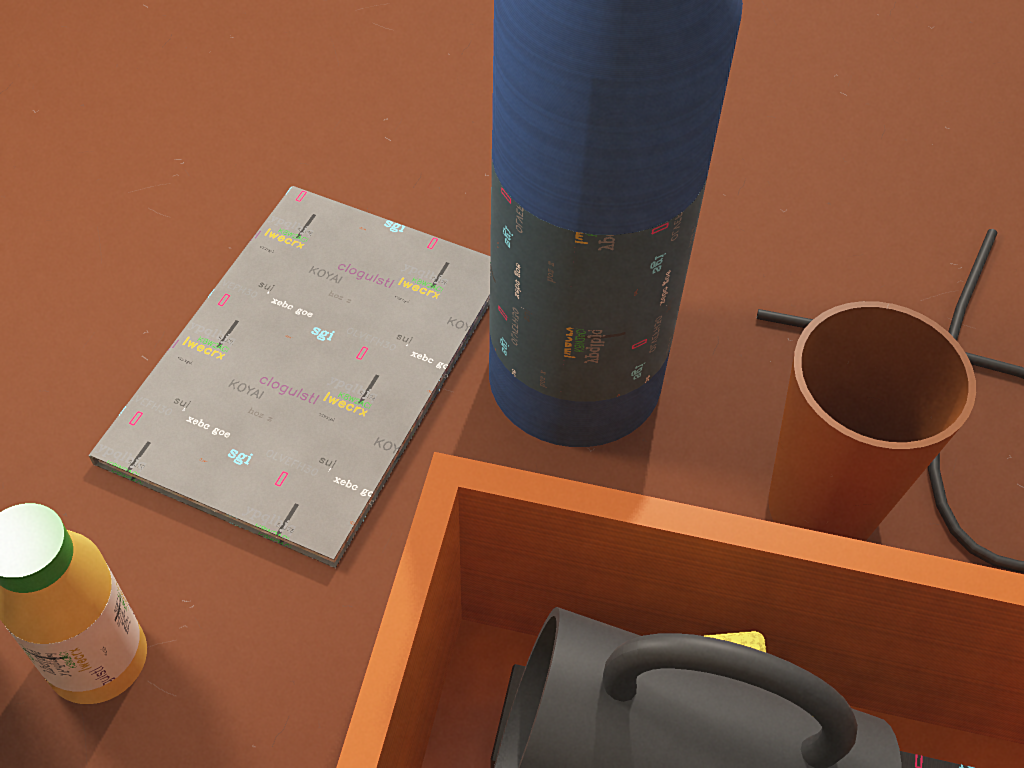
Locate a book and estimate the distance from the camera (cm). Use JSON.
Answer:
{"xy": [303, 374], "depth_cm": 61.8}

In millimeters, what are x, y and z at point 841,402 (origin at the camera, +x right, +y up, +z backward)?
(150, -8, -568)

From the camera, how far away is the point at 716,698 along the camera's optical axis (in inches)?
14.85

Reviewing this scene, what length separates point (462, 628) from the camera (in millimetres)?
550

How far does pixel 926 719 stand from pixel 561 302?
0.234 metres

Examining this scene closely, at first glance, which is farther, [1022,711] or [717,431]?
[717,431]

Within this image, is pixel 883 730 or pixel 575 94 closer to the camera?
pixel 883 730

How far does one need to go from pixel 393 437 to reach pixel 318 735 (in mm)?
144

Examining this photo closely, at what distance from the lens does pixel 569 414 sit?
0.585 metres

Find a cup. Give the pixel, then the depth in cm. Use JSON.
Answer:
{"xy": [873, 396], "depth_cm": 56.0}

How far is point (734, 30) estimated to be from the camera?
431 millimetres

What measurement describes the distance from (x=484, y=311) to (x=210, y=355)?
0.141 meters

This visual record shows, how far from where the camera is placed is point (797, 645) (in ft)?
1.637

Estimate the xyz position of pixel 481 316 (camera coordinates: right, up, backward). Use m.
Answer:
(-0.016, 0.035, -0.651)

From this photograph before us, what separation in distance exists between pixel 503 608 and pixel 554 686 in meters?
0.168

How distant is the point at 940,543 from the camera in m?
0.583

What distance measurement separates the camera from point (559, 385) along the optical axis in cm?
56.7

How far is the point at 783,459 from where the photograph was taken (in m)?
0.545

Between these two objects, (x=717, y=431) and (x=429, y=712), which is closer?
(x=429, y=712)
